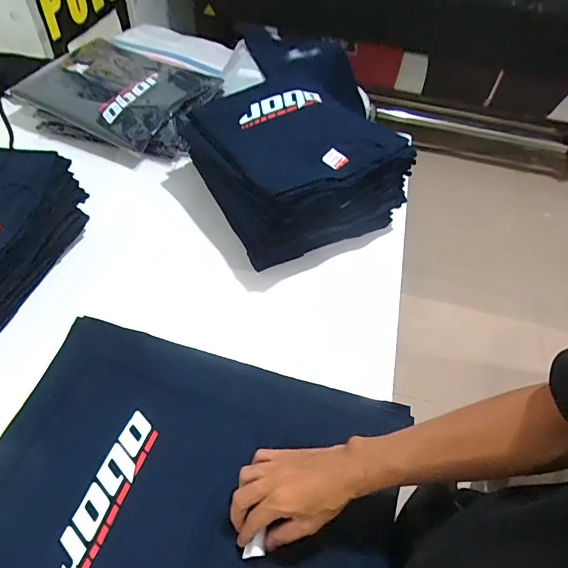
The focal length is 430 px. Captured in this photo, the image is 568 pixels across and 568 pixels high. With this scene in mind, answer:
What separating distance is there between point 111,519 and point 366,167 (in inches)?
24.91

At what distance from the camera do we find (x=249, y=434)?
0.585 meters

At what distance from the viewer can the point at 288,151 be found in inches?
30.16

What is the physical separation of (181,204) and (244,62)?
51.2cm

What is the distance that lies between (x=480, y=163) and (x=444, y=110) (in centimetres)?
36.7

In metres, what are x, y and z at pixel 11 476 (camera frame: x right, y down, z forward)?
(-0.319, 0.226, 0.510)

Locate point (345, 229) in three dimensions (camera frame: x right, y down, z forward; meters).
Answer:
(0.114, -0.101, 0.802)

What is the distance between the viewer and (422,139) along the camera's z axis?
8.046 ft

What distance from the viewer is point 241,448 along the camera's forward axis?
57.3 cm

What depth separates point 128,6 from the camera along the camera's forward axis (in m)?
2.100

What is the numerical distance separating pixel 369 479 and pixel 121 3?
2.358 m

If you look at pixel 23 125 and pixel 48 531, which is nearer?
pixel 48 531

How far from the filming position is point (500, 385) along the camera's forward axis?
1.660 m

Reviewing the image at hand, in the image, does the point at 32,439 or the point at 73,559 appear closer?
the point at 73,559

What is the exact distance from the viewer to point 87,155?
3.048 ft

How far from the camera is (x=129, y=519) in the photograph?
0.512 m

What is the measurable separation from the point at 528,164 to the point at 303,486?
242.4 cm

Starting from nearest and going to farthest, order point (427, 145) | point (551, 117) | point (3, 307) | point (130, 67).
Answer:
point (3, 307)
point (130, 67)
point (551, 117)
point (427, 145)

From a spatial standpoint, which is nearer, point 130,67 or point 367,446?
point 367,446

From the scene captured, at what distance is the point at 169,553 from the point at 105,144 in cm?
76.4

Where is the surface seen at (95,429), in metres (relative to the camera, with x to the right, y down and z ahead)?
(-0.246, 0.191, 0.568)

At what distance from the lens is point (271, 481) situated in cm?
48.4

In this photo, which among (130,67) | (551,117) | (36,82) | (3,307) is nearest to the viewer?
(3,307)
